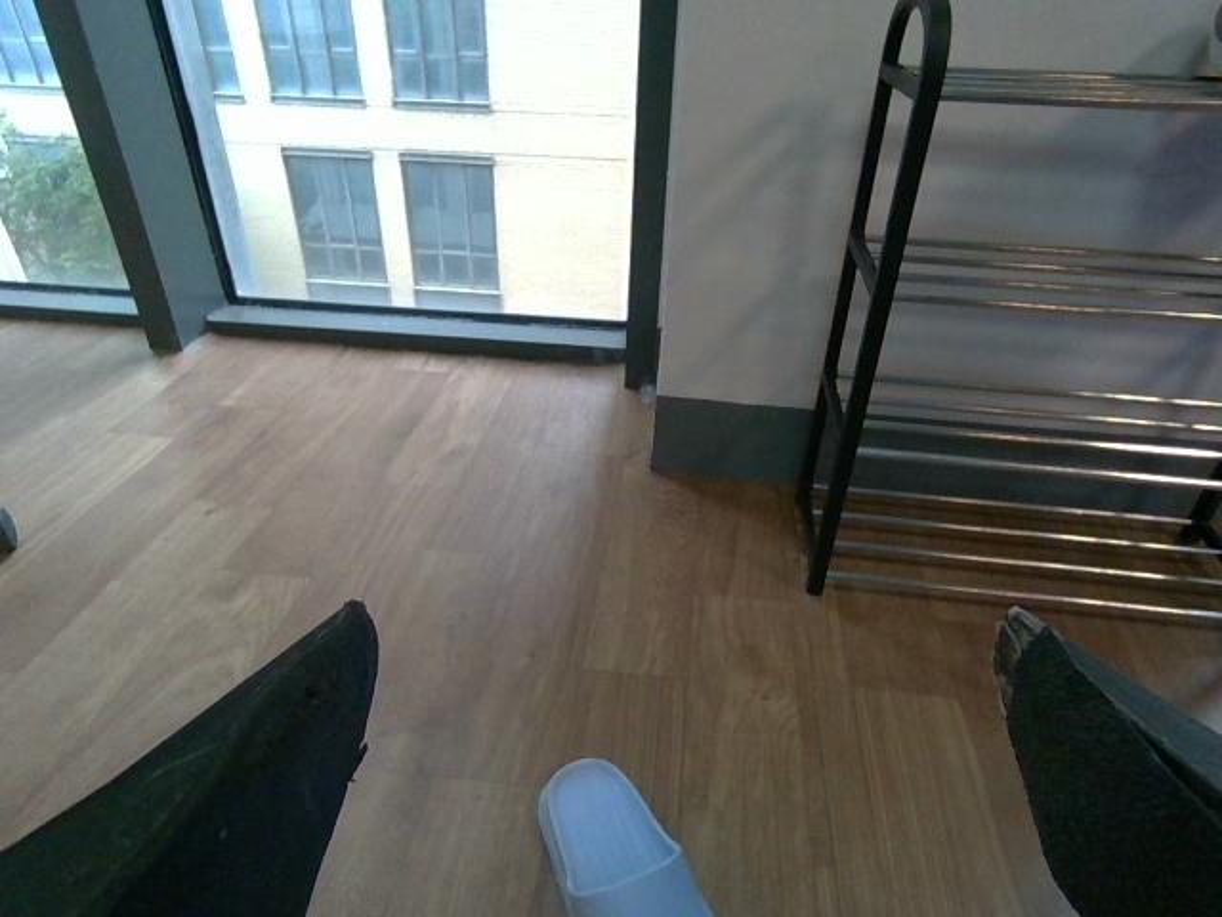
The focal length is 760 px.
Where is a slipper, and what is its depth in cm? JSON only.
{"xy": [617, 864], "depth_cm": 58.8}
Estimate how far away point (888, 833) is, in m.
0.618
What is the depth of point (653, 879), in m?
0.579
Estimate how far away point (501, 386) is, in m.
1.308
